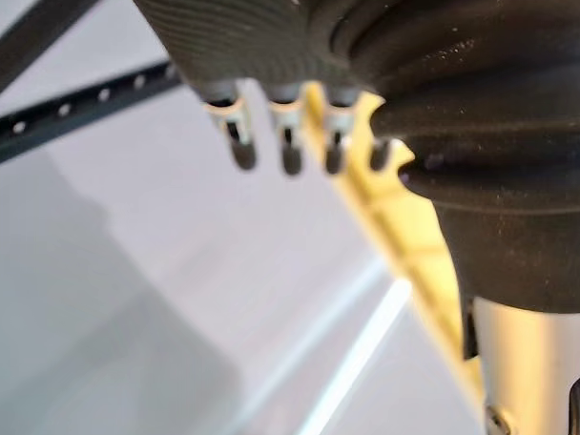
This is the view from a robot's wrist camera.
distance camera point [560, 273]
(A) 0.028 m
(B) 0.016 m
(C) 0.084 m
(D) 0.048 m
(C)

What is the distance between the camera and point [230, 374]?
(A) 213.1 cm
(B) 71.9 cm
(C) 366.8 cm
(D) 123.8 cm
(B)

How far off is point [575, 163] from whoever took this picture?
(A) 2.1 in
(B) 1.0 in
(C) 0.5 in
(A)

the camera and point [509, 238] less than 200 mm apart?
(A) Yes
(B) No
(A)

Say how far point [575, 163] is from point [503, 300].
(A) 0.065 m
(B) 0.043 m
(A)

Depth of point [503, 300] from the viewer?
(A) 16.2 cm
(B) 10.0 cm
(B)

